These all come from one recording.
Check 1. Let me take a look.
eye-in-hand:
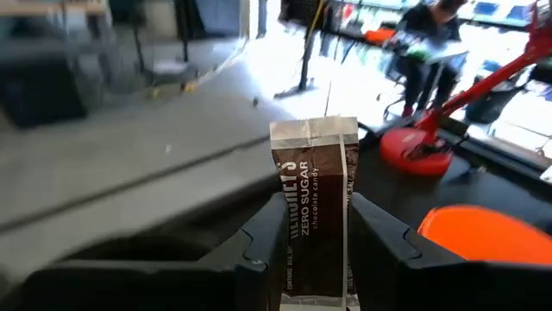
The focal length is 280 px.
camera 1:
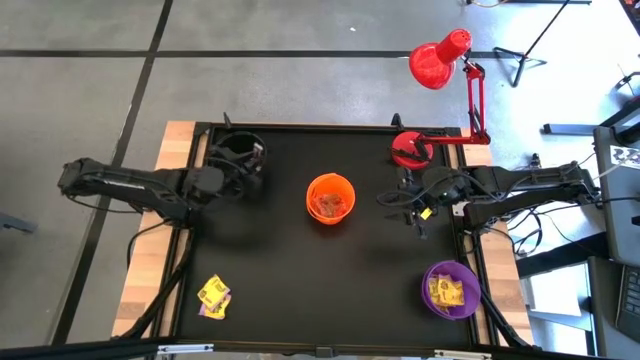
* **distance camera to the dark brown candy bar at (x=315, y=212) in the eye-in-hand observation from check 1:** 9.4 centimeters.
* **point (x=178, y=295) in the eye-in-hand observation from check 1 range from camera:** 3.6 centimeters.
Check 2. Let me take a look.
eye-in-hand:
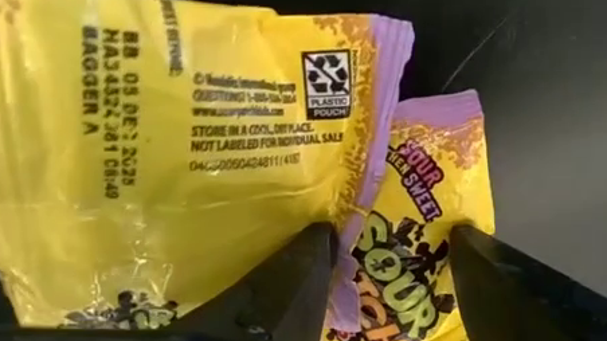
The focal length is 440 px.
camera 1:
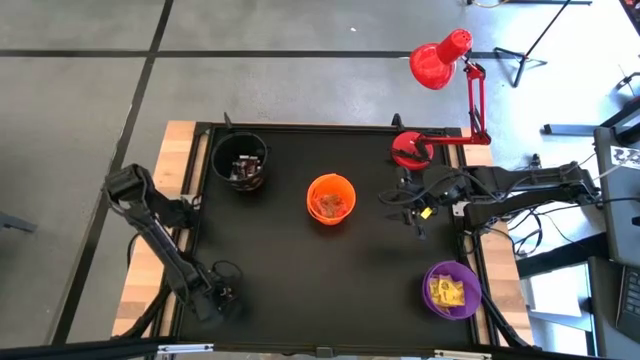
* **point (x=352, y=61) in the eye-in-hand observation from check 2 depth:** 8.4 centimeters.
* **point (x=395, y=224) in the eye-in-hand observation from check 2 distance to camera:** 9.8 centimeters.
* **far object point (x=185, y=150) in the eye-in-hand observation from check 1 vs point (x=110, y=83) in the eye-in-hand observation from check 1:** Point (x=110, y=83) in the eye-in-hand observation from check 1.
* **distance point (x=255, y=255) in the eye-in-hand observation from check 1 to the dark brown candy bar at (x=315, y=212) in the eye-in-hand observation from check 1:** 3.7 centimeters.
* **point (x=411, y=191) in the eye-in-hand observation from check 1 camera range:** 51.3 centimeters.
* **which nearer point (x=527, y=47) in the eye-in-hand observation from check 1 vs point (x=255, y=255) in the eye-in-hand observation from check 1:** Point (x=255, y=255) in the eye-in-hand observation from check 1.
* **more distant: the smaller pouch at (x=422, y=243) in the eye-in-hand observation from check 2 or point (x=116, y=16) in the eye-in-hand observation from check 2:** The smaller pouch at (x=422, y=243) in the eye-in-hand observation from check 2.
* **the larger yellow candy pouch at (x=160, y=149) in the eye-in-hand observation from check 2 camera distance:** 8.1 centimeters.
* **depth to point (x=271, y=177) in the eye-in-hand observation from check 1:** 49.5 centimeters.
